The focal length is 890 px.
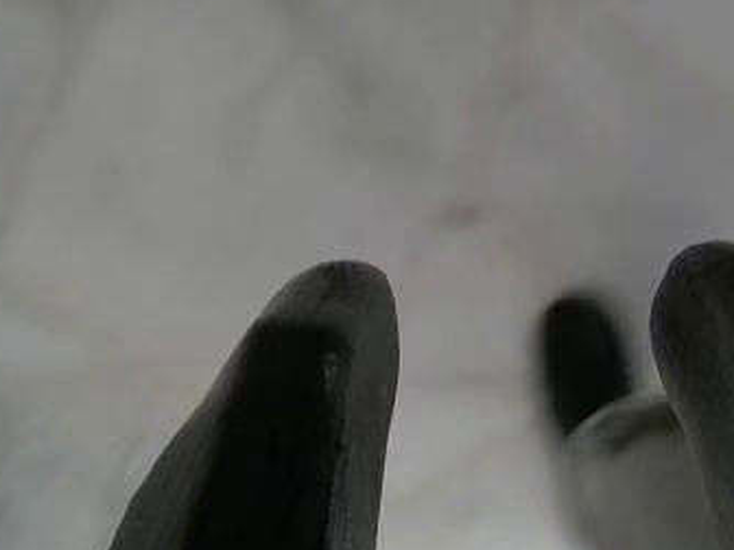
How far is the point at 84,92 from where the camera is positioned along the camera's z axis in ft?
2.594

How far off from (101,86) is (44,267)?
163 millimetres

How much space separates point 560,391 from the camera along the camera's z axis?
0.649m

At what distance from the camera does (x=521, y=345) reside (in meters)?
0.663

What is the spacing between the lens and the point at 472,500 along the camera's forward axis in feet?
2.187

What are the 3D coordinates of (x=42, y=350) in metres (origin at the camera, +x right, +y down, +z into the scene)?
(-0.270, 0.063, 0.783)

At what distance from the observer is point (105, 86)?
786 millimetres

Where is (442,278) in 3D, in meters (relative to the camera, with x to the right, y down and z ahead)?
(0.059, 0.003, 0.678)

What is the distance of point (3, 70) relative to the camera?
2.652 feet

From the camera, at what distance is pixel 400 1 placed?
0.726 meters

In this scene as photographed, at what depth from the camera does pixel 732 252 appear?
0.336ft

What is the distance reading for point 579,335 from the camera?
65.0 centimetres

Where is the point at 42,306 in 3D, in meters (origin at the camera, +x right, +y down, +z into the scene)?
(-0.272, 0.026, 0.787)
